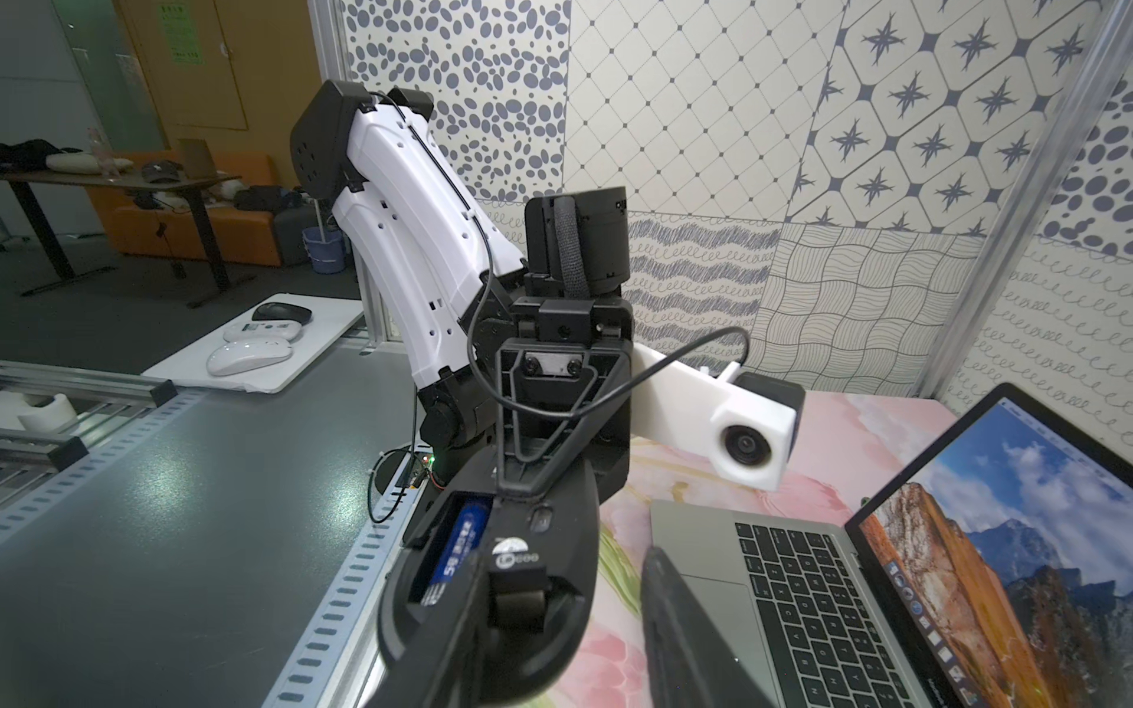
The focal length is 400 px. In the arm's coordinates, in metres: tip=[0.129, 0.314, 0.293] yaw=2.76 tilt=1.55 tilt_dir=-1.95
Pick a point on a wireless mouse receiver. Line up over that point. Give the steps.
Wireless mouse receiver: pixel (518, 568)
Where the gripper would land: (558, 610)
Error right in the image ~ -0.010 m
Error up in the image ~ 0.004 m
Image right, in the arm's axes = (cos(yaw), sin(yaw)) = (cos(2.76), sin(2.76)) = (-0.928, 0.372)
Image up, in the arm's axes = (-sin(yaw), cos(yaw)) = (-0.372, -0.928)
Move = error right * image right + error up * image up = -0.010 * (-0.928, 0.372) + 0.004 * (-0.372, -0.928) = (0.008, -0.007) m
Goal = tip + move = (0.129, 0.314) + (0.008, -0.007) = (0.137, 0.307) m
Distance to move = sqrt(0.008**2 + (-0.007)**2) = 0.011 m
Already lined up (within 0.02 m)? 0.011 < 0.02, so yes
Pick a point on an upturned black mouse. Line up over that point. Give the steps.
Upturned black mouse: pixel (567, 509)
Where the gripper would land: (558, 610)
Error right in the image ~ 0.003 m
Error up in the image ~ 0.029 m
Image right, in the arm's axes = (cos(yaw), sin(yaw)) = (cos(2.76), sin(2.76)) = (-0.928, 0.372)
Image up, in the arm's axes = (-sin(yaw), cos(yaw)) = (-0.372, -0.928)
Move = error right * image right + error up * image up = 0.003 * (-0.928, 0.372) + 0.029 * (-0.372, -0.928) = (-0.014, -0.026) m
Goal = tip + move = (0.129, 0.314) + (-0.014, -0.026) = (0.115, 0.288) m
Distance to move = sqrt((-0.014)**2 + (-0.026)**2) = 0.030 m
Already lined up (within 0.02 m)? 0.030 >= 0.02, so no
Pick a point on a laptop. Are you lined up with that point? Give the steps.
Laptop: pixel (798, 583)
Where the gripper would land: (558, 610)
Error right in the image ~ 0.255 m
Error up in the image ~ 0.187 m
Image right, in the arm's axes = (cos(yaw), sin(yaw)) = (cos(2.76), sin(2.76)) = (-0.928, 0.372)
Image up, in the arm's axes = (-sin(yaw), cos(yaw)) = (-0.372, -0.928)
Move = error right * image right + error up * image up = 0.255 * (-0.928, 0.372) + 0.187 * (-0.372, -0.928) = (-0.306, -0.079) m
Goal = tip + move = (0.129, 0.314) + (-0.306, -0.079) = (-0.177, 0.235) m
Distance to move = sqrt((-0.306)**2 + (-0.079)**2) = 0.316 m
Lined up (within 0.02 m)? 0.316 >= 0.02, so no
